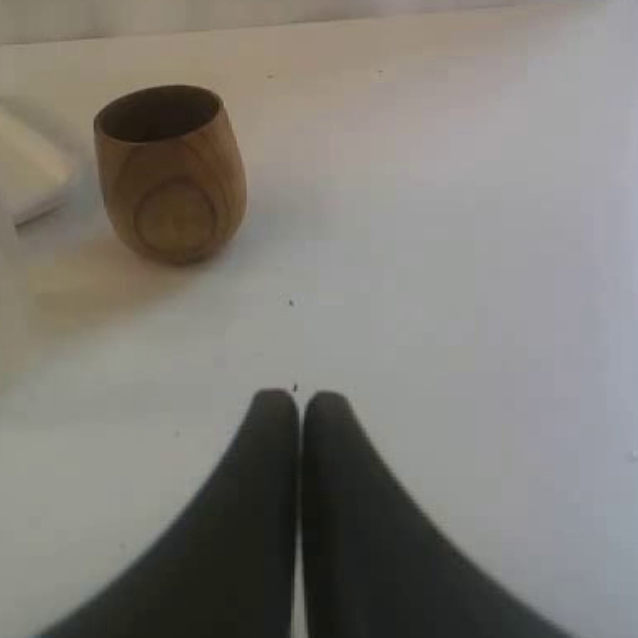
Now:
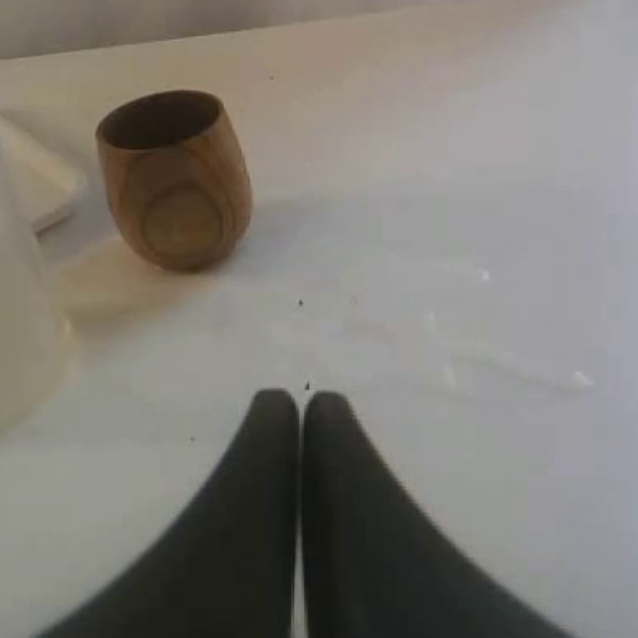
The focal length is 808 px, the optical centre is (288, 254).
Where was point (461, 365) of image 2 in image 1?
[450, 370]
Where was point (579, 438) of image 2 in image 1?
[565, 446]
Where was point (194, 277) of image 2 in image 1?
[186, 271]
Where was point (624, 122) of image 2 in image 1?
[618, 136]
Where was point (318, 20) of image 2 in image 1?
[317, 22]
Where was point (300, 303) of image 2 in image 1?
[290, 301]
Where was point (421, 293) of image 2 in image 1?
[412, 297]
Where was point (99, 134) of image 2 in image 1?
[97, 124]
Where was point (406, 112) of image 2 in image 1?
[403, 117]
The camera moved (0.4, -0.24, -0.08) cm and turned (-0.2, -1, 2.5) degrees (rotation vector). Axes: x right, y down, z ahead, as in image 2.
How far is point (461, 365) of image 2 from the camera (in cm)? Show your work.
Match in image 1: (450, 370)
Lens distortion: small
Corrected for the turn = (450, 370) rotated by (0.2, 1, -2.5) degrees = (470, 360)
Parallax in x = 470 - 461 = 9 px, too small to triangulate
Estimated depth ≈ 37.1 cm
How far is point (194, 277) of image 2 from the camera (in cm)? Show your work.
Match in image 1: (186, 271)
Lens distortion: small
Corrected for the turn = (186, 271) rotated by (0.2, 1, -2.5) degrees = (201, 272)
Parallax in x = 201 - 194 = 7 px, too small to triangulate
Estimated depth ≈ 46.5 cm
